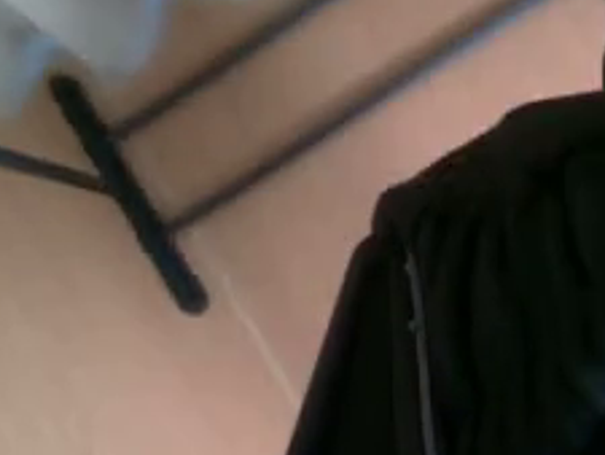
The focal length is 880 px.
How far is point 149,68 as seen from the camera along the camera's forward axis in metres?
1.36

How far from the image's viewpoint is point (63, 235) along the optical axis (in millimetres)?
1369

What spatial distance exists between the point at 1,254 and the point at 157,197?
26.2cm

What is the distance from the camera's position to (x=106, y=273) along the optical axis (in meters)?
1.35

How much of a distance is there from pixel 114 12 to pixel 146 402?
55.6 cm

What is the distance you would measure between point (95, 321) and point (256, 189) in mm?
314

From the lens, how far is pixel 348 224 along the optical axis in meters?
1.27

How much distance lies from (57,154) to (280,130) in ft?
1.12

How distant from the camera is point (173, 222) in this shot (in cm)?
132.1

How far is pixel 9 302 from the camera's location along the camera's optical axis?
137.7 cm

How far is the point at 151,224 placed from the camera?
130.9 centimetres

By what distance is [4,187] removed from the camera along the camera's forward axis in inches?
54.98

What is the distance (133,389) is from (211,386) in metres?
0.12

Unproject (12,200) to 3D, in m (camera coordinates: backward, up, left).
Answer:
(-1.393, 0.039, 0.439)

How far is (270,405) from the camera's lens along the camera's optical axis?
127.9 centimetres

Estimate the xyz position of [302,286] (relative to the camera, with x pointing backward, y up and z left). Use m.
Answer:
(-1.284, -0.086, -0.002)

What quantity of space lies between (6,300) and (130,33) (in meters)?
0.44

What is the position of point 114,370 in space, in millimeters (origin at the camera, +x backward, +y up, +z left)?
(-1332, -213, 277)
